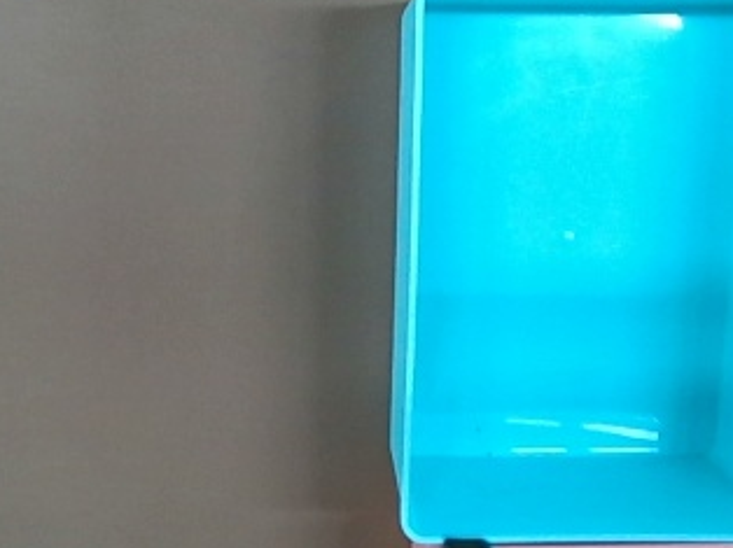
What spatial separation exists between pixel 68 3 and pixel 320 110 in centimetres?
17.2

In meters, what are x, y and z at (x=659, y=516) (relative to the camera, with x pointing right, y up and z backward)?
(0.168, -0.141, -0.559)

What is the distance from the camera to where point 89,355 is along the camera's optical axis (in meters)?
0.580

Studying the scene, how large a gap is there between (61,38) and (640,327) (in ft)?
1.375

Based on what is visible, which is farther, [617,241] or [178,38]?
[617,241]

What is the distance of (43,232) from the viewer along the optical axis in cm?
56.1

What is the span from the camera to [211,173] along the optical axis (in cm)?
56.9

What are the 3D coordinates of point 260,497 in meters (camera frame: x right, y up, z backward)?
(-0.073, -0.151, -0.613)

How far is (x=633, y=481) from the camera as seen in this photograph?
0.603 meters

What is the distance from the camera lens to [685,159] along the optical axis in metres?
0.607

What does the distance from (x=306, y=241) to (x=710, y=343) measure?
10.87 inches

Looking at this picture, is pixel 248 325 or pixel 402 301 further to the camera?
pixel 248 325

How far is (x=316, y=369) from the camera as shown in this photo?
602mm

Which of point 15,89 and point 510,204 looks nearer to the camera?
point 15,89

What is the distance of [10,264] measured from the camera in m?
0.562

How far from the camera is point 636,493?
1.930 ft

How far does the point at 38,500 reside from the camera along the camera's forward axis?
593mm

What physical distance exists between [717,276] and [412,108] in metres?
0.255

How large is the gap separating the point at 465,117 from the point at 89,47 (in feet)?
0.793

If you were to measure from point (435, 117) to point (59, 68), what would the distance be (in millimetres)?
240

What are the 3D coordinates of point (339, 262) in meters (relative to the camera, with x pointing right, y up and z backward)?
(-0.019, 0.008, -0.590)
